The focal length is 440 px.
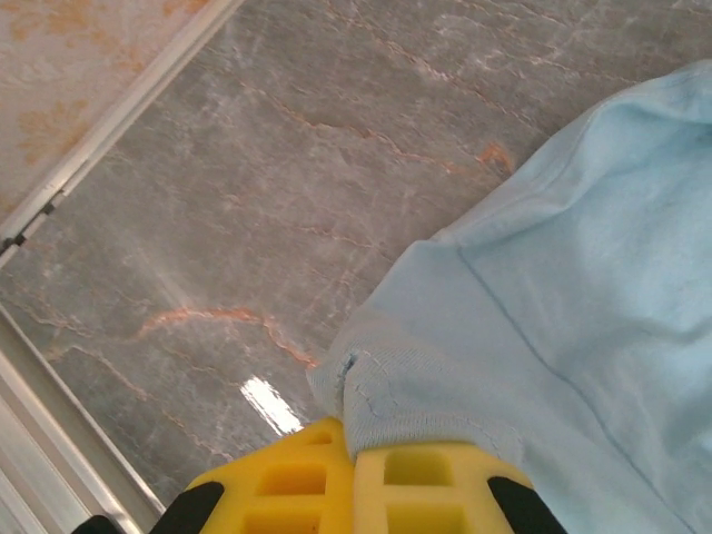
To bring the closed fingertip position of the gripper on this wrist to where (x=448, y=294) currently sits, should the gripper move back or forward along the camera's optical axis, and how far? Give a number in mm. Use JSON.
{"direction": "forward", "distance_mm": 115}

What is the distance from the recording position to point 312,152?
246 millimetres

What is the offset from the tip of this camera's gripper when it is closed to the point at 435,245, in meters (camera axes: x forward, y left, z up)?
(0.120, -0.040, 0.046)

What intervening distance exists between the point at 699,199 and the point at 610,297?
5.8 centimetres

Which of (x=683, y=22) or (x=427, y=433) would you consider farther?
(x=683, y=22)

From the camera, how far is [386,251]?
0.237 m

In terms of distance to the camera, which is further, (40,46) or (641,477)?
(40,46)

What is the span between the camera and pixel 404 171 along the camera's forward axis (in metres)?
0.237

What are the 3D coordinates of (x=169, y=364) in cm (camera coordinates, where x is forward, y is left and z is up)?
(25.4, 10.5, -5.6)

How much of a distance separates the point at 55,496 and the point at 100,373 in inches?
3.19

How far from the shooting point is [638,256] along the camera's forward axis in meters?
0.194

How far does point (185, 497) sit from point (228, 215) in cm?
20.6

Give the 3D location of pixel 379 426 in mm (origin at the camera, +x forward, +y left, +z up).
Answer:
(75, -5, -27)

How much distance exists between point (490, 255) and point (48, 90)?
0.914 ft

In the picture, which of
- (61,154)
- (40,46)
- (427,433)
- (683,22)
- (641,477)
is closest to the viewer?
(427,433)

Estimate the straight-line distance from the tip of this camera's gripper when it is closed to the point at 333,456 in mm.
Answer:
22

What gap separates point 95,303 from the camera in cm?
26.3

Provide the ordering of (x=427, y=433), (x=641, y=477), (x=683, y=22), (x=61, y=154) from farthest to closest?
(x=61, y=154) > (x=683, y=22) > (x=641, y=477) > (x=427, y=433)

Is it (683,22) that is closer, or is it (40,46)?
(683,22)

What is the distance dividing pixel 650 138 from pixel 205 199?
22.9 cm

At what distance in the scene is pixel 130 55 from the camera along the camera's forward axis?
0.278 m

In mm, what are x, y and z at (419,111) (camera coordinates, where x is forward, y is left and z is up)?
(237, -38, 85)

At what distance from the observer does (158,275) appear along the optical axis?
0.257 meters

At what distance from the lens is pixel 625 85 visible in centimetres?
22.1

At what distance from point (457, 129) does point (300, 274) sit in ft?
0.379

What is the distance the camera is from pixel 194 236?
25.5cm

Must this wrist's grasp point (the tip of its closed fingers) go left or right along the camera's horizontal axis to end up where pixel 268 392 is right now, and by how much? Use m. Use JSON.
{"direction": "left", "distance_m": 0.047}
